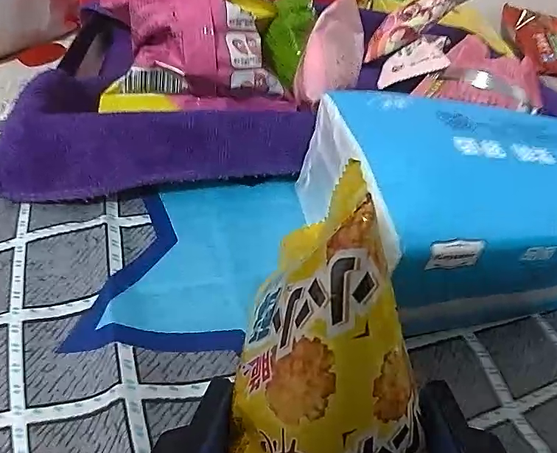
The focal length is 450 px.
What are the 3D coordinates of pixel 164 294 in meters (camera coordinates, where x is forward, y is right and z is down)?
(0.160, -0.042, 0.024)

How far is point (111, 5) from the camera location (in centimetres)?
22.4

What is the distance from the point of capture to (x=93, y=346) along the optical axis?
0.461 feet

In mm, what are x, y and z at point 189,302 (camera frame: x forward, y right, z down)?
(160, -32, 27)

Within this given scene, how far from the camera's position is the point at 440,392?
9.9 centimetres

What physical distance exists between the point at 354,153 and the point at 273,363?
0.077 metres

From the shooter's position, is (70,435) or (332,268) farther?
(70,435)

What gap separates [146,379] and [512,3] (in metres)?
0.631

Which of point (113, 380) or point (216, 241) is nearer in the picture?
point (113, 380)

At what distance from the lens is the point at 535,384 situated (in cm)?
14.9

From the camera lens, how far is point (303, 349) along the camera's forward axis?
9.3 cm

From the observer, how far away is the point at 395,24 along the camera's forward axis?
1.030 feet

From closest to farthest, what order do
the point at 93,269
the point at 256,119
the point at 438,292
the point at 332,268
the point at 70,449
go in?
the point at 332,268 → the point at 70,449 → the point at 438,292 → the point at 93,269 → the point at 256,119

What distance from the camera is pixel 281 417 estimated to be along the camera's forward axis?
92 millimetres

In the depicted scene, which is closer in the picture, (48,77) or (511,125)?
(511,125)

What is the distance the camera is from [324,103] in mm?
174

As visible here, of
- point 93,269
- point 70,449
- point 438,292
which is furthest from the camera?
point 93,269

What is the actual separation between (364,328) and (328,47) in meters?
0.157

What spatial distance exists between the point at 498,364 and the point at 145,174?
0.533ft

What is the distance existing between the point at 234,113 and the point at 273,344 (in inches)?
4.58

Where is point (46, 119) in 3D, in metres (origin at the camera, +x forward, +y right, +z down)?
(0.169, -0.098, -0.047)

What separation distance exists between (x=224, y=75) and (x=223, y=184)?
5.8 centimetres

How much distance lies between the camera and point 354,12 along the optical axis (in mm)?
209
